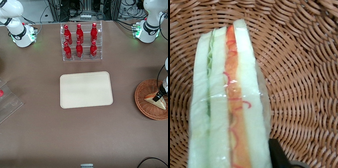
[INFO] lens-to-sandwich at pixel column 228, row 123 distance: 125 mm
[INFO] side offset from the fingertips to the sandwich at pixel column 228, row 123: 11 mm to the right
